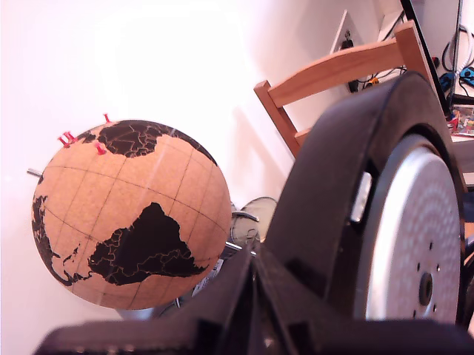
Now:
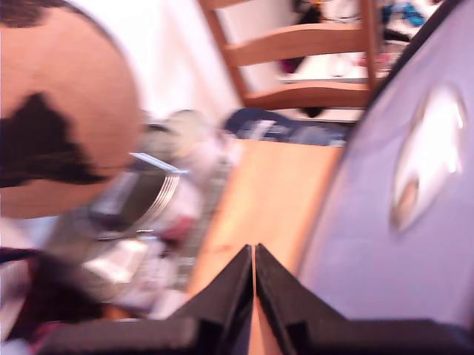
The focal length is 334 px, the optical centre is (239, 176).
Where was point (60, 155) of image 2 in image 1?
[167, 253]
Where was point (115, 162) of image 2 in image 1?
[209, 254]
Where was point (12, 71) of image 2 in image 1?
[134, 190]
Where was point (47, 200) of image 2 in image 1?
[156, 292]
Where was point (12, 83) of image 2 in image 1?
[134, 199]
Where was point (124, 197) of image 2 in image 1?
hidden
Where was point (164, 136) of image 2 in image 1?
[244, 223]
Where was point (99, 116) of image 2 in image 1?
[196, 216]
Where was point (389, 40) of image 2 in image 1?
[454, 102]
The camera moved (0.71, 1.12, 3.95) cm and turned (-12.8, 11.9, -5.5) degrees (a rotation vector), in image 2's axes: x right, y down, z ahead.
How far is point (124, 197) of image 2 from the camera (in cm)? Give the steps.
Same point in image 1: hidden, so can't triangulate
Depth by eye ≈ 49.4 cm
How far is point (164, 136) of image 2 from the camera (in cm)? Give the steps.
Same point in image 1: (244, 223)
Lens distortion: small
With the camera's turn undone = (244, 223) rotated by (12.8, -11.9, 5.5) degrees = (173, 145)
Parallax in x = 173 - 164 = 9 px, too small to triangulate
Depth by eye ≈ 53.0 cm
